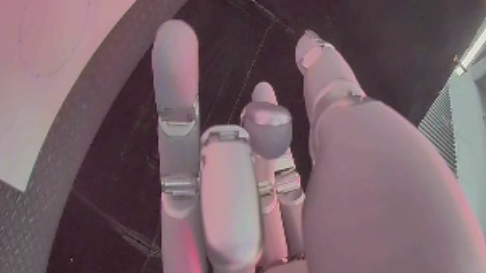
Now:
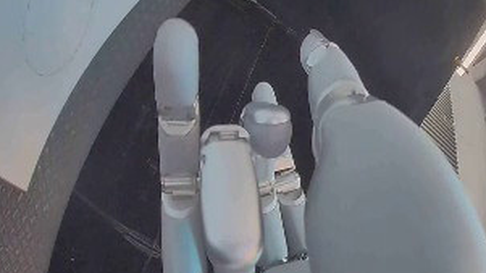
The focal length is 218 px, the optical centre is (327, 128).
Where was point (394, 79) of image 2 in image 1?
[393, 79]
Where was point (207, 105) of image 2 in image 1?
[206, 105]
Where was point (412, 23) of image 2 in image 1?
[411, 22]
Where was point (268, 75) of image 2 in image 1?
[268, 74]
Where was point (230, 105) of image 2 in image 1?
[228, 105]
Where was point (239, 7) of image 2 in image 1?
[238, 6]
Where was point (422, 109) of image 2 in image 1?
[420, 108]
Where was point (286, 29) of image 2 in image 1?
[285, 29]
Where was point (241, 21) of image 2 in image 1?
[239, 20]
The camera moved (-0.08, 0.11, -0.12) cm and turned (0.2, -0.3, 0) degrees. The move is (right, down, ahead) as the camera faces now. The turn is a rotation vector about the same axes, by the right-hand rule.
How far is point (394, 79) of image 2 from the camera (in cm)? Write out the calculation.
Match in image 1: (393, 79)
Lens distortion: too large to triangulate
Depth ~ 109.6 cm
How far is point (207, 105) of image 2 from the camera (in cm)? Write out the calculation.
Match in image 1: (206, 105)
Lens distortion: too large to triangulate
Depth ~ 67.3 cm
